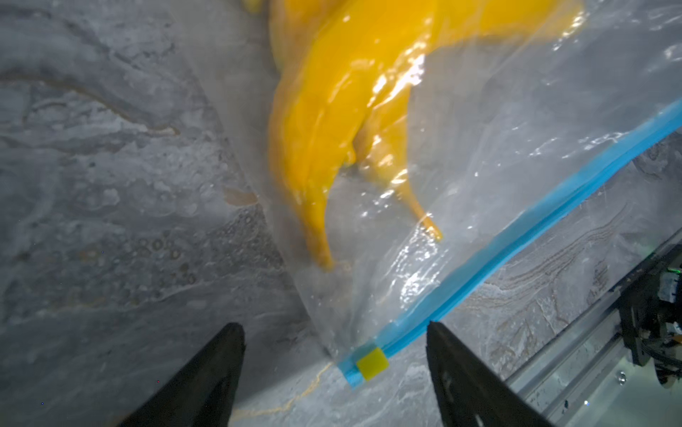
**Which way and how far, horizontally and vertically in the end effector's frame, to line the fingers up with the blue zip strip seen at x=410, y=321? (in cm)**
4.5 cm to the right, 3.7 cm down

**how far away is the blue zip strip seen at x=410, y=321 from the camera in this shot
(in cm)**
Roughly 14.4 cm

